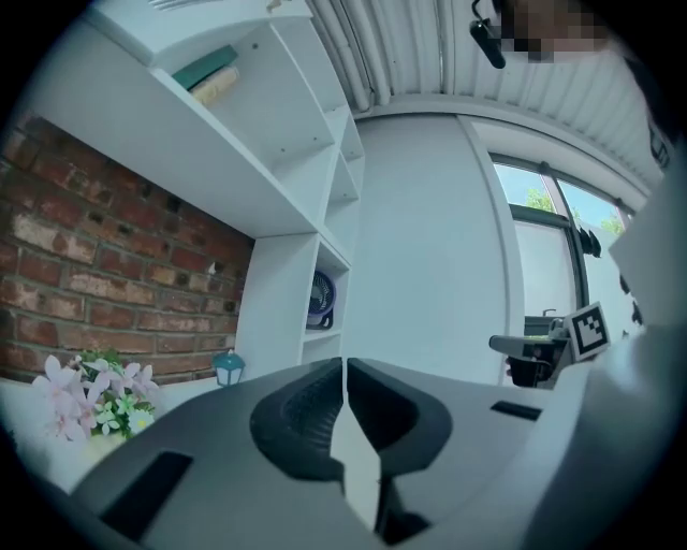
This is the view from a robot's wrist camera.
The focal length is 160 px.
At what distance from the camera does the point at column 201, row 234 appear?
A: 25.9 inches
B: 14.5 inches
C: 46.2 inches
D: 82.7 inches
Answer: B
Distance of the point at column 207, row 306 from the lens?
A: 29.1 inches
B: 15.8 inches
Answer: B
How much distance separates the camera from the point at column 242, row 334?
A: 8.9 inches
B: 5.0 inches
C: 2.9 inches
D: 15.6 inches
Answer: D
Checking: how far is the point at column 292, row 349 from my camera right now?
A: 28.3 inches
B: 13.4 inches
C: 127.6 inches
D: 60.1 inches
Answer: B
Give the depth of the point at column 334, row 287 relative to the camera.
A: 41.6 inches
B: 84.7 inches
C: 20.4 inches
Answer: C
Estimate the camera's range to the point at column 306, row 359.
A: 49.9 inches
B: 23.3 inches
C: 107.0 inches
Answer: B
In this picture, how far from the camera is the point at column 279, row 181?
A: 18.5 inches
B: 85.1 inches
C: 39.7 inches
Answer: A
